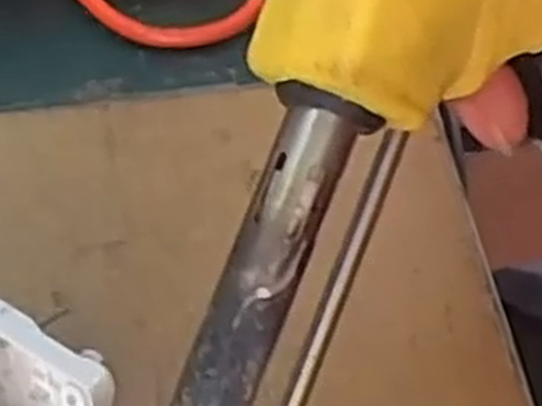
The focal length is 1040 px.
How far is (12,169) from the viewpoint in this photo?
335mm

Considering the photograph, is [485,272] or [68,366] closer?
[68,366]

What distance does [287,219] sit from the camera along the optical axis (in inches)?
6.94

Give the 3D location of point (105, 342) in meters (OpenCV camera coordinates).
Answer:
(-0.047, 0.039, 0.292)

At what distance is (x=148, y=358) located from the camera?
0.290 m

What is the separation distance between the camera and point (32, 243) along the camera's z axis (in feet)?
1.032

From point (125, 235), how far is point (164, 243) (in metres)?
0.012

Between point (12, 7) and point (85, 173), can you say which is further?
point (12, 7)

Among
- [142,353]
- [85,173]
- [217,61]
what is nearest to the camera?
[142,353]

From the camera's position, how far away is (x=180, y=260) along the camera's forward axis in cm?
31.6

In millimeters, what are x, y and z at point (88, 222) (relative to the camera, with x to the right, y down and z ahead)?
(-57, 6, 320)

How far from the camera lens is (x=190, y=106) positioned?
0.350m

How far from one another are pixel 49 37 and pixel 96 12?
0.020 m

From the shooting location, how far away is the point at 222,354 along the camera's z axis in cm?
17.4

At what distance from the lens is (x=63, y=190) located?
0.329 meters

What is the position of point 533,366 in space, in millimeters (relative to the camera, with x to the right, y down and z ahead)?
(102, 64, 425)

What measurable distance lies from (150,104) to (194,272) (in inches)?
2.71

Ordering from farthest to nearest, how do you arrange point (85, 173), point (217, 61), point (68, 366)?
point (217, 61)
point (85, 173)
point (68, 366)

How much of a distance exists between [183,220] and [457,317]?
0.086 meters

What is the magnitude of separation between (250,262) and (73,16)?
9.11 inches

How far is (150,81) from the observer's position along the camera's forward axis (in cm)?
36.2

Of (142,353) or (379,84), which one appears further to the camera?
(142,353)

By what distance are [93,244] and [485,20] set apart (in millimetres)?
166
